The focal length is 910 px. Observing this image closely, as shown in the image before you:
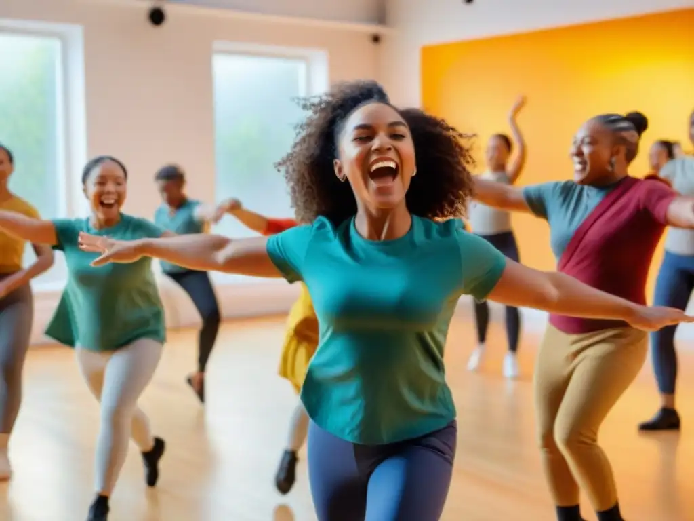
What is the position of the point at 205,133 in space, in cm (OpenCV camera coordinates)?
(-131, -116, 838)

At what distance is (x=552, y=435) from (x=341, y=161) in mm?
1296

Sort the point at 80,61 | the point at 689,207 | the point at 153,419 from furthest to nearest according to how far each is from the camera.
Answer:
the point at 80,61, the point at 153,419, the point at 689,207

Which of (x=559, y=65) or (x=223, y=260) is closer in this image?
(x=223, y=260)

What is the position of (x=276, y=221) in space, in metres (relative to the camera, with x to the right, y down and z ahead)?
(-0.31, -0.17, 4.04)

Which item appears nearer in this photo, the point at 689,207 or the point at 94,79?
the point at 689,207

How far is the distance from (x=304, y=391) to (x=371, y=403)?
186mm

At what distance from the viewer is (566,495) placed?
2887mm

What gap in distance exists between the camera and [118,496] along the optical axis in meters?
3.65

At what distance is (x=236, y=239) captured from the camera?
2.09 metres

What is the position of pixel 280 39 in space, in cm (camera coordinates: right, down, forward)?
(-64, -215, 885)

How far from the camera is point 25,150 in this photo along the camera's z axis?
25.4 feet

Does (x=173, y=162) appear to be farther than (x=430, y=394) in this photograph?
Yes

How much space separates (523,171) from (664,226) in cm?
575

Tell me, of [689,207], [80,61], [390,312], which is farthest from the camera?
[80,61]

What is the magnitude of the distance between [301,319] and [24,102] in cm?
521

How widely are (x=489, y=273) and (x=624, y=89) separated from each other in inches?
246

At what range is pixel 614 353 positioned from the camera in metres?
2.75

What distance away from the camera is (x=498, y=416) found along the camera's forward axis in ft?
16.0

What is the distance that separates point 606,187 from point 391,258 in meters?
1.31

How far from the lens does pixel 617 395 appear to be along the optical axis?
2770mm

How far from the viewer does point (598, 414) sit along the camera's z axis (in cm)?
271

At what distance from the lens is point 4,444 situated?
3980 millimetres
